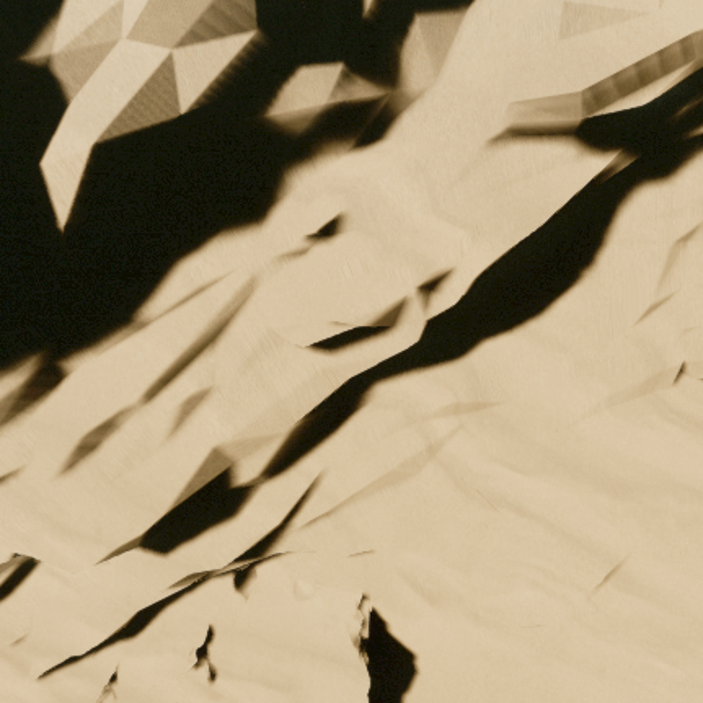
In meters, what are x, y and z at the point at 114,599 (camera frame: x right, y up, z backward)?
(-4.37, -4.65, -10.50)

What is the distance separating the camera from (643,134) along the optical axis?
5752mm

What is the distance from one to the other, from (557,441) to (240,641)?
7.15 metres

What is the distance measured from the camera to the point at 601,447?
336 inches

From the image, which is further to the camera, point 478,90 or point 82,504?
point 82,504

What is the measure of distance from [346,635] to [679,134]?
30.3 feet

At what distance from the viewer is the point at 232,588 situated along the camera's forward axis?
10531mm

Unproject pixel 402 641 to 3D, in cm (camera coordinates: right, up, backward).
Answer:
(100, -542, -991)

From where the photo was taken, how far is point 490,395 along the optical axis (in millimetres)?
8398

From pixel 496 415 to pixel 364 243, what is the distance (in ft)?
13.2

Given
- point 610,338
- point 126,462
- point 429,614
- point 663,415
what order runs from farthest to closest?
point 429,614 → point 663,415 → point 610,338 → point 126,462

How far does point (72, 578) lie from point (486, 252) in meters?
9.92

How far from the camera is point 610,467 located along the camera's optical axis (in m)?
8.51

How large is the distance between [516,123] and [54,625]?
39.9 ft

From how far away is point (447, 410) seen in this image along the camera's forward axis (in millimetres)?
8354

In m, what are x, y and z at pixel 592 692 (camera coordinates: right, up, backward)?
(3.83, -5.36, -8.05)

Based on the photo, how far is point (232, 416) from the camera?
290 inches

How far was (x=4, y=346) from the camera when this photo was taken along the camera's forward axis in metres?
6.39

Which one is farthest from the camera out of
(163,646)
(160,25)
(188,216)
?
(163,646)

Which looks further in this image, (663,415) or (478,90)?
(663,415)

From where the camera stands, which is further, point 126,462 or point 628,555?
point 628,555

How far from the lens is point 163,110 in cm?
500

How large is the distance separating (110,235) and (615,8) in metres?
5.62
